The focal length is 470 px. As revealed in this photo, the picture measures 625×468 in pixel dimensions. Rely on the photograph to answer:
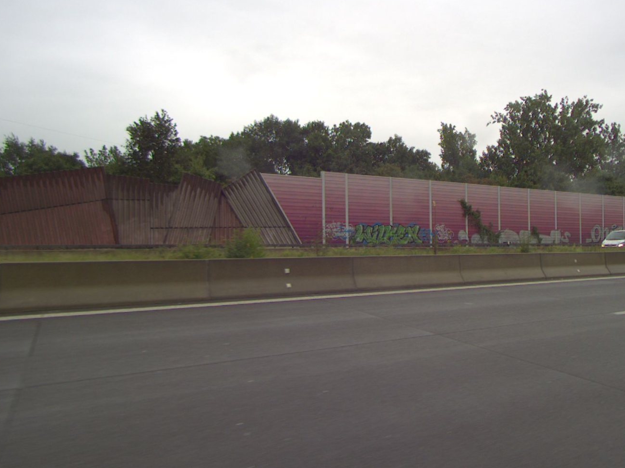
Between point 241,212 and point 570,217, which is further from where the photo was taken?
point 570,217

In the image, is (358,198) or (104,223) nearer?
(104,223)

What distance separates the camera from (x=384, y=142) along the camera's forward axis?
241 ft

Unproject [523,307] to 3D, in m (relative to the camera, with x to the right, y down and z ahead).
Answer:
(3.99, 1.34, 8.65)

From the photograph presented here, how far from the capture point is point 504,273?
1382cm

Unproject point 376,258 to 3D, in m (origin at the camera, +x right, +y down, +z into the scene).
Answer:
(1.64, 0.61, 11.92)

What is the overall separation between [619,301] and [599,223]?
47315 millimetres

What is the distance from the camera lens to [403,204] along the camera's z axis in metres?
38.2

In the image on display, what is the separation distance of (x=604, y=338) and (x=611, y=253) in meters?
12.3

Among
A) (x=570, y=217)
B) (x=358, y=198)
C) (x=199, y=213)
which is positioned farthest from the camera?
(x=570, y=217)

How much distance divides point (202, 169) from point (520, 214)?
29.5 metres

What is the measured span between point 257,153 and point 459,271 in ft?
200

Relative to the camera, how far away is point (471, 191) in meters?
41.3

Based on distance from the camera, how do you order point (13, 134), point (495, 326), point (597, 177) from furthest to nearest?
point (13, 134) > point (597, 177) > point (495, 326)

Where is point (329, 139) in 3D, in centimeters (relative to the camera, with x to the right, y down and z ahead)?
(268, -1382, 7128)

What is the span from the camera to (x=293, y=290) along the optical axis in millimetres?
10717

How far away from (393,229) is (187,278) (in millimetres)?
29474

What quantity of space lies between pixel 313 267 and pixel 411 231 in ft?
93.7

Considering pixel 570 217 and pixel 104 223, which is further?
pixel 570 217

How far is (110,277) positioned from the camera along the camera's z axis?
9.27 meters

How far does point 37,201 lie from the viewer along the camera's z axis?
1078 inches

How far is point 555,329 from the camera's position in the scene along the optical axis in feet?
22.3

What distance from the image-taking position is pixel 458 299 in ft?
31.7
